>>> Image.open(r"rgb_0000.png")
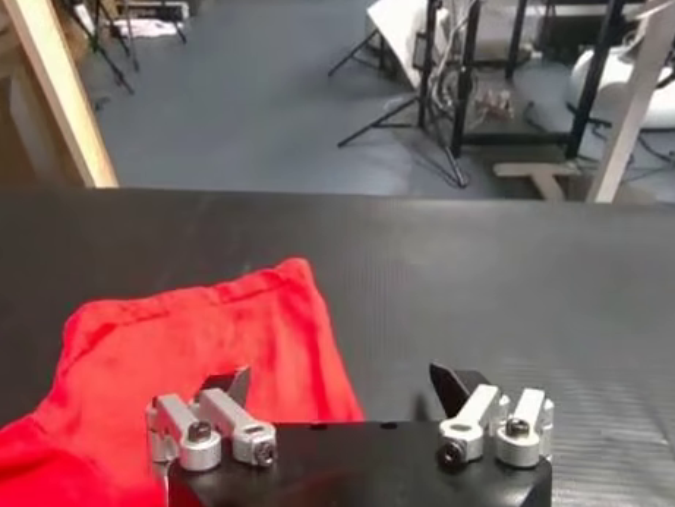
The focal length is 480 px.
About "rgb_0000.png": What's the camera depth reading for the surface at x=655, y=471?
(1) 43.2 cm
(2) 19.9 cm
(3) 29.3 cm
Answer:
(2)
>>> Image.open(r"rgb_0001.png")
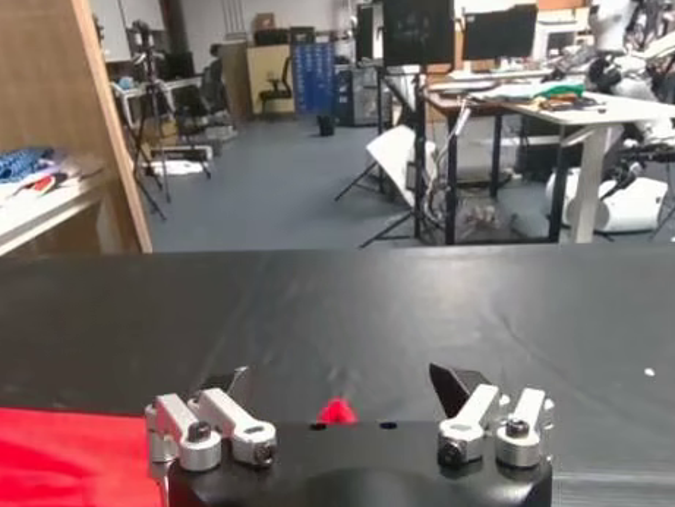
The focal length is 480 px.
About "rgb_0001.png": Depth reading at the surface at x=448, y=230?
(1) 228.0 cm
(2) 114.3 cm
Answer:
(1)
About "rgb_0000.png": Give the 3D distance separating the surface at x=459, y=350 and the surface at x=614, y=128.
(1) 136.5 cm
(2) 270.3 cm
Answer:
(1)
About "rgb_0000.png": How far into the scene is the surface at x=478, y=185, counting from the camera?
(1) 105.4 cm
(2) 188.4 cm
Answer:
(2)
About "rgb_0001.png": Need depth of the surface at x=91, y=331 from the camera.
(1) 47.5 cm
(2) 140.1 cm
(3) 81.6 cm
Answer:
(1)
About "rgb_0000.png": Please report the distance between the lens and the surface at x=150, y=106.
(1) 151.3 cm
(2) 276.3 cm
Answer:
(2)
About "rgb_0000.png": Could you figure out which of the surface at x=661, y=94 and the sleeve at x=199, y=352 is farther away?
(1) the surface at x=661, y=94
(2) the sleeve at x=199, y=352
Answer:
(1)
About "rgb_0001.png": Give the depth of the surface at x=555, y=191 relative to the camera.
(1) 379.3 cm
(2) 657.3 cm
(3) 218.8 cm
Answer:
(3)
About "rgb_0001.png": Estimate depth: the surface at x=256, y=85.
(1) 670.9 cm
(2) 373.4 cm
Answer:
(1)
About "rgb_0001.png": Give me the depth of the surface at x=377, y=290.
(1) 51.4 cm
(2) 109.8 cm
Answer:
(1)
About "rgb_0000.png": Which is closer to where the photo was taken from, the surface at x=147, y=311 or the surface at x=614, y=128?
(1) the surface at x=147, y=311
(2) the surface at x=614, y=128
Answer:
(1)
